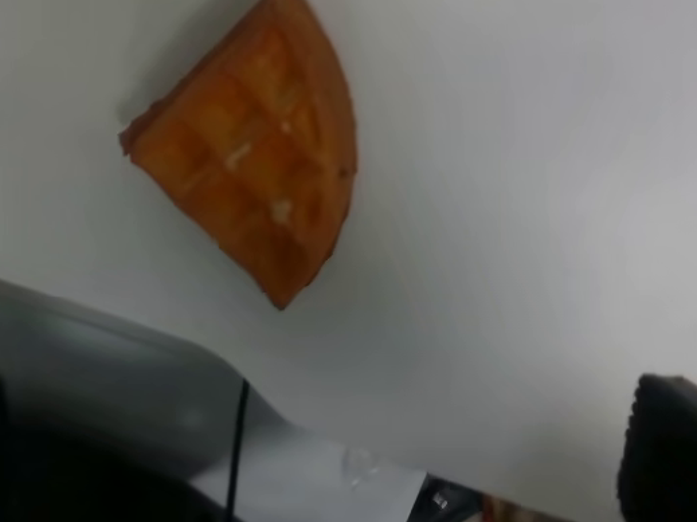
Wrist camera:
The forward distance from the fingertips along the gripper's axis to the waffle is 152 millimetres.
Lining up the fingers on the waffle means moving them 19 millimetres left and 3 millimetres up.
